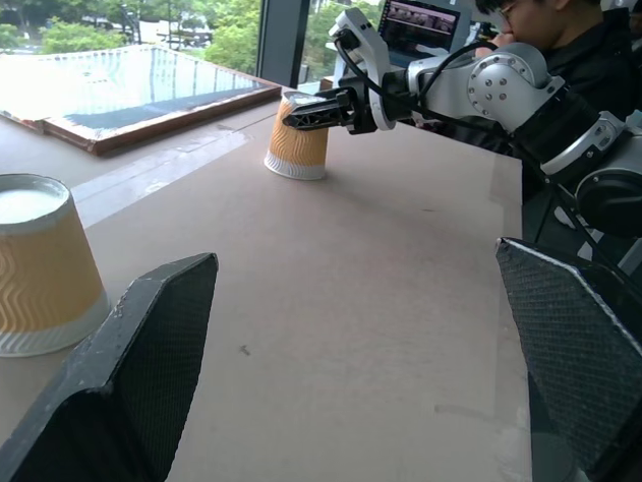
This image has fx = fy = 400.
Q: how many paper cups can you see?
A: There are two paper cups.
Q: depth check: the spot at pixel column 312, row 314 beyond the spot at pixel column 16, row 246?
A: yes
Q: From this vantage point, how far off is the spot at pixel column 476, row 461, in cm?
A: 22.6 cm
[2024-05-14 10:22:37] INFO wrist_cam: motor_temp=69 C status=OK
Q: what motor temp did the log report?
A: The log reported a motor temp of 69 C.
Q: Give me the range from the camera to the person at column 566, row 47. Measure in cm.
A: 83.4 cm
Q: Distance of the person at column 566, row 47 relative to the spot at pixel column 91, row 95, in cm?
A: 90.5 cm
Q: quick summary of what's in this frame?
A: A robot arm is gripping an upside-down paper cup on a table by a window, with another cup at the left, black gripper fingers in the foreground and a person in the background.
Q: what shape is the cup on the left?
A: It's a tapered cylinder, wider at the bottom as it sits.
